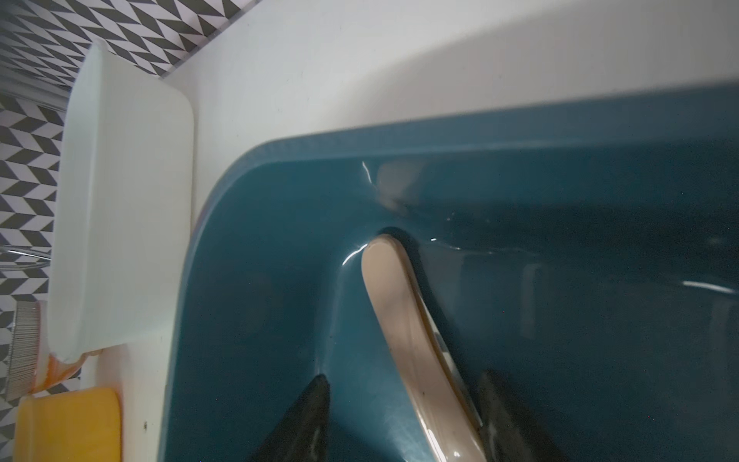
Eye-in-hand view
[INFO] fingertip-to-peach knife seen at (400, 319) lateral offset: Right: 0.3 cm
[INFO] remaining stroke from the fingertips to the peach knife seen at (400, 319): 1.5 cm
[INFO] the peach knife seen at (400, 319) vertical alignment error from the gripper axis, hand camera: Up: 1.6 cm
